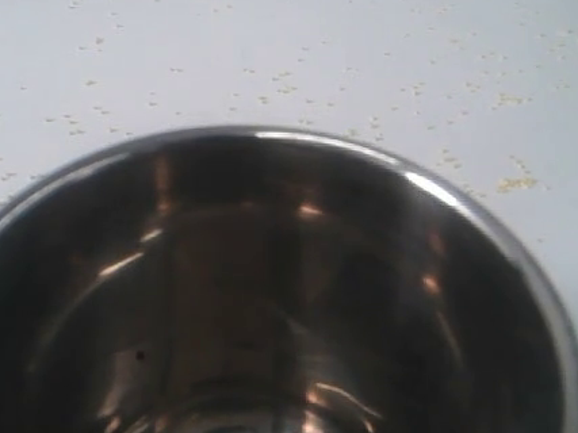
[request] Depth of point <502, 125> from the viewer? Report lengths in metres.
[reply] approx. 0.246 m
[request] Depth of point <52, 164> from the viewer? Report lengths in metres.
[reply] approx. 0.208 m
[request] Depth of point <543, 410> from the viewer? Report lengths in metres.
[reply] approx. 0.087 m
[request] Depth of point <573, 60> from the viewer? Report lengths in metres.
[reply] approx. 0.287 m
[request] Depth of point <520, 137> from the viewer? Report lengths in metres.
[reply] approx. 0.241 m
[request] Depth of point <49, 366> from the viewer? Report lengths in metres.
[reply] approx. 0.109 m
